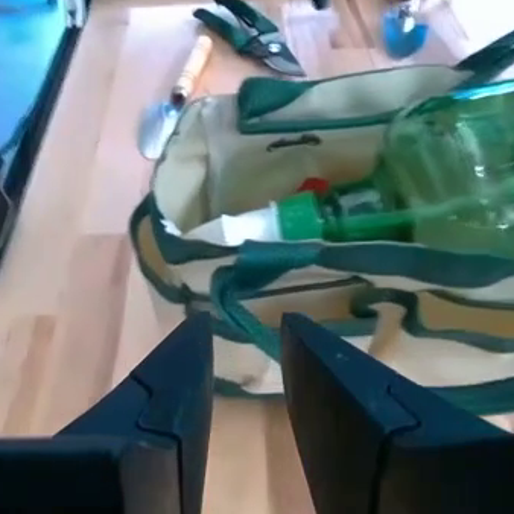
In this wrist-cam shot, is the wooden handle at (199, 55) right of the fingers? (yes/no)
No
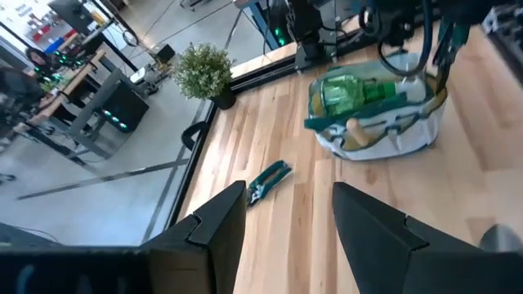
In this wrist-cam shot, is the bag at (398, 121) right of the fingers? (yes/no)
Yes
